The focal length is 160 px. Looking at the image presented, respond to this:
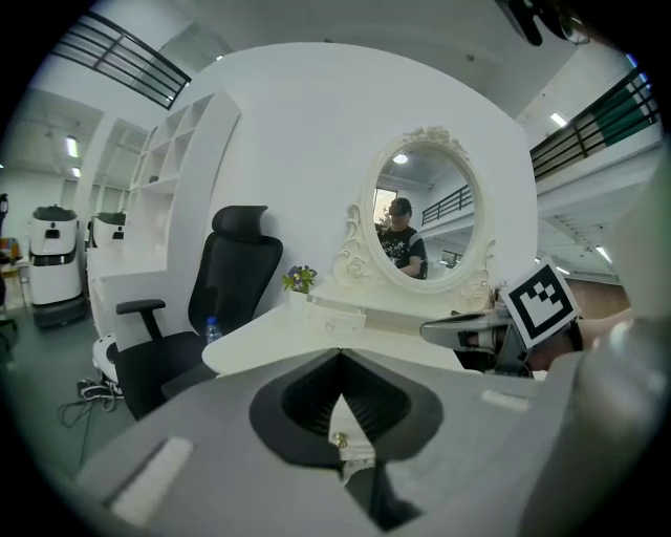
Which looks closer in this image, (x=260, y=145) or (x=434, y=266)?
(x=434, y=266)

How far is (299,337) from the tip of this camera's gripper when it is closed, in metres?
0.314

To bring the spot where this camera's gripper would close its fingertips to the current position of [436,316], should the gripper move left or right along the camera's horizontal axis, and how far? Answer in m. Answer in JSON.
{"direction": "right", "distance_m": 0.321}

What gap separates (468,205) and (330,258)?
0.640 m

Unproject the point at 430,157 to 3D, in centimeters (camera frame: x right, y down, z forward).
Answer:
(38.8, -46.8, 52.5)

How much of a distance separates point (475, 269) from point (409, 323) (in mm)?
351

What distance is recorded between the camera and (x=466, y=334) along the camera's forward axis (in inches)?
5.80

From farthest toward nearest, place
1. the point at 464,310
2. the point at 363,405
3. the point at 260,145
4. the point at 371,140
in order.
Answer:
the point at 260,145, the point at 371,140, the point at 464,310, the point at 363,405

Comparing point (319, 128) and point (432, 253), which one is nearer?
point (432, 253)

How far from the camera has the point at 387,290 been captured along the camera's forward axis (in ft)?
1.850

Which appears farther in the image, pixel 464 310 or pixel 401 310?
pixel 464 310

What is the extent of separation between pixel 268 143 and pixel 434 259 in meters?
1.017

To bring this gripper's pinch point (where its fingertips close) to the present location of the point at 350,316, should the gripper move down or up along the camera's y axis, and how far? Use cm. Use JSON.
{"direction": "down", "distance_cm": 6.7}

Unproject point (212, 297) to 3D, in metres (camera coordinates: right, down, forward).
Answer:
(-0.572, 0.128, 0.609)

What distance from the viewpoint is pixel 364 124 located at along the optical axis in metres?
0.598

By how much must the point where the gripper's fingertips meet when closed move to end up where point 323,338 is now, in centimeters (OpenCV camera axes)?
(-4.5, 12.9, 28.9)

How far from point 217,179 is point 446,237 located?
4.191 feet

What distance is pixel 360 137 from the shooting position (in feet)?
2.001

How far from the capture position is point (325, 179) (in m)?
0.660

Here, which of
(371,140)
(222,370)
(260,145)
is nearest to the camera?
(222,370)

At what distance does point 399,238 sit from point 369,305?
0.288 metres

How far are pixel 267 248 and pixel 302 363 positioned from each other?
1.998ft

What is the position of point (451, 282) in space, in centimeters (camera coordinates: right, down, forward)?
(43.0, 5.0, 52.3)

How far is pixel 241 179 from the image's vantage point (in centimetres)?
73.9

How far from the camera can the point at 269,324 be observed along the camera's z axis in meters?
0.409

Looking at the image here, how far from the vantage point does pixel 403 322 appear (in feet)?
1.632

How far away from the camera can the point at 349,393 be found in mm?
90
